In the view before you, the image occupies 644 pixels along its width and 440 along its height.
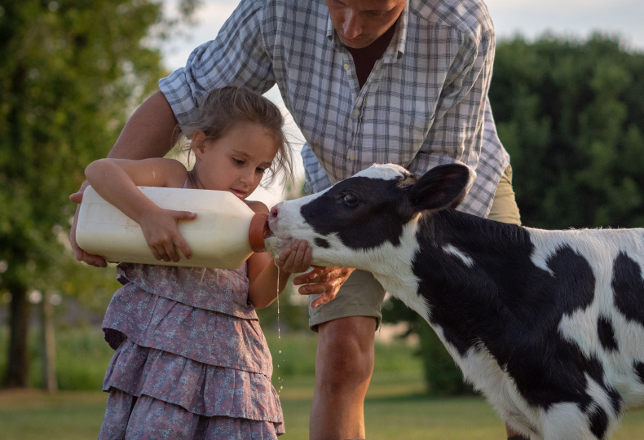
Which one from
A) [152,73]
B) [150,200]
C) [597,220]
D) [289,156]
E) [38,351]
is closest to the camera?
[150,200]

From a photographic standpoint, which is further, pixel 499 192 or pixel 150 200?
pixel 499 192

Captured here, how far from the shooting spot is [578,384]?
128 inches

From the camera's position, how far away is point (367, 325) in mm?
4203

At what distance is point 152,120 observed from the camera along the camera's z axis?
397 centimetres

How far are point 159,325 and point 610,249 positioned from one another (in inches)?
85.2

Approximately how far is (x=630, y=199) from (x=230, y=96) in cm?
1482

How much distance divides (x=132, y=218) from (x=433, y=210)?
1.40m

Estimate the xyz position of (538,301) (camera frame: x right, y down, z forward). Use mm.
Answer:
(996, 377, 3406)

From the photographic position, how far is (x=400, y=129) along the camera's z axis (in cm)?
395

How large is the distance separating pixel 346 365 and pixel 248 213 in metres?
1.18

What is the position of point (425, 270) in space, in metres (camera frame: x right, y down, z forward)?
(0.49, 0.24, 3.54)

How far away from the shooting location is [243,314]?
3514mm

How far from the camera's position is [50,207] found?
1859cm

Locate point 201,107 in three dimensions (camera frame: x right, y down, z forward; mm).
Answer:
(-619, -582, 3811)

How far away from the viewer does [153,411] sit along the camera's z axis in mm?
3180

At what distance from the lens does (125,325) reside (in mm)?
3330

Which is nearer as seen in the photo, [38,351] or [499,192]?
[499,192]

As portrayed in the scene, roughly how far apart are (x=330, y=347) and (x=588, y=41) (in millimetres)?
17725

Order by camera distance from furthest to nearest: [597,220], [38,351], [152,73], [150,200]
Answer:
1. [38,351]
2. [152,73]
3. [597,220]
4. [150,200]

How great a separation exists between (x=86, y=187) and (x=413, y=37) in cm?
183

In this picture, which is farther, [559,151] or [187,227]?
[559,151]

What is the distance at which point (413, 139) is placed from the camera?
3963 millimetres
